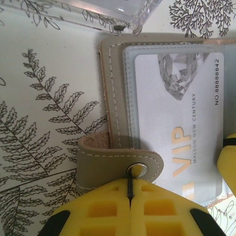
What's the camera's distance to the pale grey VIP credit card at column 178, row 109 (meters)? 0.095 m
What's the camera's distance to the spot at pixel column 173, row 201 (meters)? 0.067 m
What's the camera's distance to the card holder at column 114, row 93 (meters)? 0.088 m
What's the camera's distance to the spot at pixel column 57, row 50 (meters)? 0.078 m
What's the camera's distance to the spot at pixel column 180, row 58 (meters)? 0.092 m
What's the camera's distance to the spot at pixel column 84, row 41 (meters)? 0.082 m
